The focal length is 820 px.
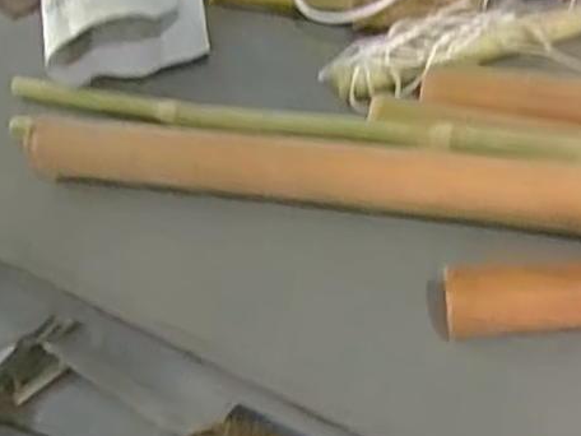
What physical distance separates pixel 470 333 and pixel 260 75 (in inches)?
11.58

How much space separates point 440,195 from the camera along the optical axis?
42.8 cm

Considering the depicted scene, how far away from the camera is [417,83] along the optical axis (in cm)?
51.3

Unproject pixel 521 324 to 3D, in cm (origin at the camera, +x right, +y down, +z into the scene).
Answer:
(10.5, 4.8, 35.8)

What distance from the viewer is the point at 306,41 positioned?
0.606 meters

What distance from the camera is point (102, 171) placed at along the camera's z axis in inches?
19.04

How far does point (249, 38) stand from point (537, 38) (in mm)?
205

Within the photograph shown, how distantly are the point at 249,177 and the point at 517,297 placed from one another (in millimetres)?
166

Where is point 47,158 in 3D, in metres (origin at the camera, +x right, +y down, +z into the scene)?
(-0.139, -0.033, 0.505)

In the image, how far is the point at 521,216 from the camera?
41.1cm

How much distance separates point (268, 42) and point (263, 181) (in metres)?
0.189

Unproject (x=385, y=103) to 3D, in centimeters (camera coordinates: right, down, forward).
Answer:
(5.9, -6.8, 49.7)

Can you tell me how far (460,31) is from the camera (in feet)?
1.749

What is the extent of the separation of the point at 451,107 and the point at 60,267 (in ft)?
0.784

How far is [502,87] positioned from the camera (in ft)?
1.609

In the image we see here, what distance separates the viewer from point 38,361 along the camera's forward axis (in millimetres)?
1422

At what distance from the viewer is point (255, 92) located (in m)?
0.585

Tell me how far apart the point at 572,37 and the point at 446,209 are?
0.187 m
